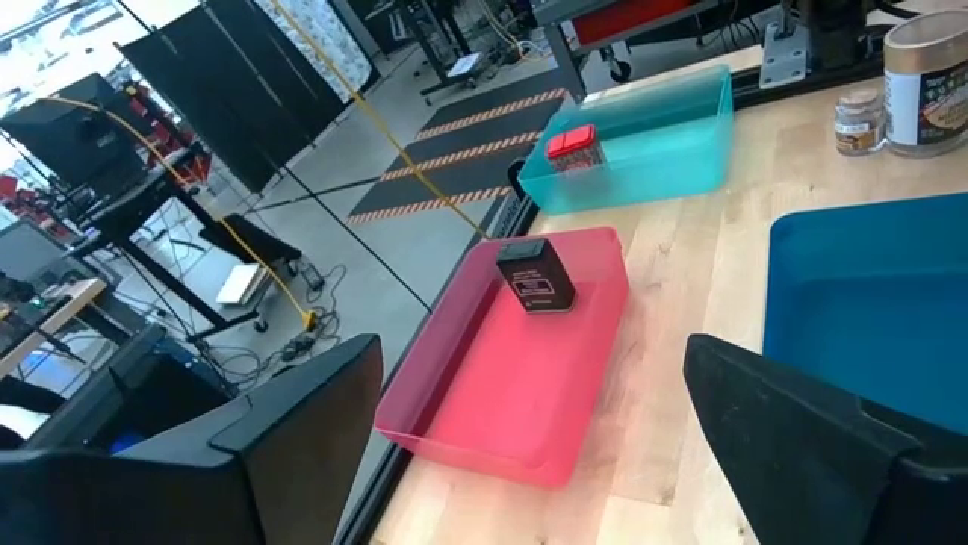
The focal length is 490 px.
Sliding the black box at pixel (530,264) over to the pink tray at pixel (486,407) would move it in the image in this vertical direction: down.
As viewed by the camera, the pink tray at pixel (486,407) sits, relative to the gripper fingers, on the left.
